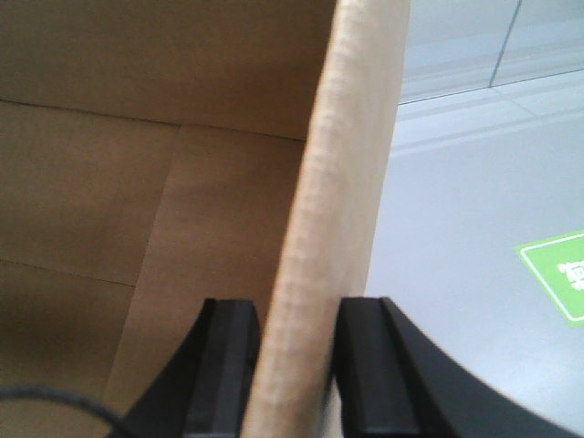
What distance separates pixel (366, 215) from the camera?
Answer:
6.2 inches
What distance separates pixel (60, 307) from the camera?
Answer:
13.1 inches
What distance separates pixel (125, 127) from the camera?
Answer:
14.2 inches
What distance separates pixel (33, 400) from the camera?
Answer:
12.1 inches
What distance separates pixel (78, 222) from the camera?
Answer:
13.9 inches
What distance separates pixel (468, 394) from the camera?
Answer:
2.8 inches
